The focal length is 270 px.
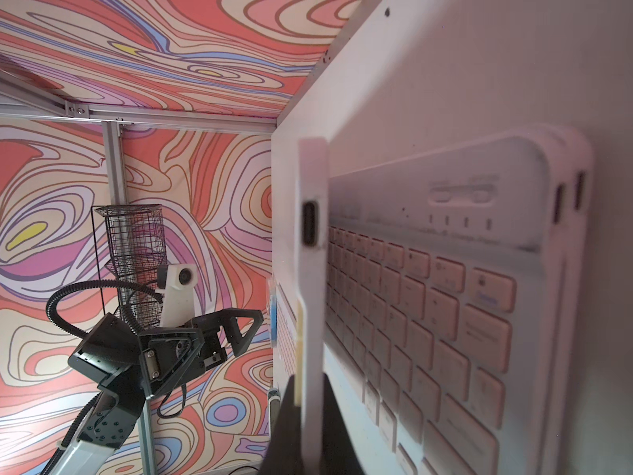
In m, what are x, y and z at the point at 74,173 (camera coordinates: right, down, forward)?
(-0.574, -0.142, 0.606)

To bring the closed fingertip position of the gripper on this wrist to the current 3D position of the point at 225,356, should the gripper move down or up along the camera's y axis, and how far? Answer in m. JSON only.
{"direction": "down", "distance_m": 0.117}

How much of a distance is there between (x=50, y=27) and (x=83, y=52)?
5.9 centimetres

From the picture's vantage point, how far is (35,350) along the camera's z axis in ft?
2.110

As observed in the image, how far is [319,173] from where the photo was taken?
6.2 cm

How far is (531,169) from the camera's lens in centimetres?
6.9

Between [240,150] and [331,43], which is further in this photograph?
[240,150]

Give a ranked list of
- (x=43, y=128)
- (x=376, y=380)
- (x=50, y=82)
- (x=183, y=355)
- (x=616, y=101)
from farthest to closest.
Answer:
(x=43, y=128) > (x=50, y=82) > (x=183, y=355) > (x=376, y=380) > (x=616, y=101)

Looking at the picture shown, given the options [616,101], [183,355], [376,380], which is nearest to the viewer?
[616,101]

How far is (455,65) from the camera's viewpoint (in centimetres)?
11.5

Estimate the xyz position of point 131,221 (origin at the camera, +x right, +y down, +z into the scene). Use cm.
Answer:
(-46.1, -3.8, 64.5)

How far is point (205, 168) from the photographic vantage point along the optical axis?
2.260 ft

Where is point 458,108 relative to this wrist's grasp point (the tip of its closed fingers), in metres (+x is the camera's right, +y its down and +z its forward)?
(0.063, -0.101, 0.019)

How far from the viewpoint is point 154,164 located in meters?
0.654

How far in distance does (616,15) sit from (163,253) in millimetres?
782

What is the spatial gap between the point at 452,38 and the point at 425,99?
0.024 m

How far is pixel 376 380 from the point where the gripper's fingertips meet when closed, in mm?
66

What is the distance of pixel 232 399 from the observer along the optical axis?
0.823m

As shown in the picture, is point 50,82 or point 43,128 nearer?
point 50,82

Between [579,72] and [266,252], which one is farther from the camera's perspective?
[266,252]

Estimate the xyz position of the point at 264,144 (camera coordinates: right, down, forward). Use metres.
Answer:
(-0.144, -0.236, 0.718)

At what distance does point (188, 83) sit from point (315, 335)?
0.528 metres

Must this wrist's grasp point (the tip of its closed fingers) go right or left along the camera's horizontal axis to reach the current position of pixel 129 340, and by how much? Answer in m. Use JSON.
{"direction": "left", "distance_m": 0.254}

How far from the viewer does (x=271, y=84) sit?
44.3cm

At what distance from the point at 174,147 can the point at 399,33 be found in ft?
2.159

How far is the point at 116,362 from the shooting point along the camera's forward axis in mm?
346

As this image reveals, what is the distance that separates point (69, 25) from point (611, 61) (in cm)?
46.1
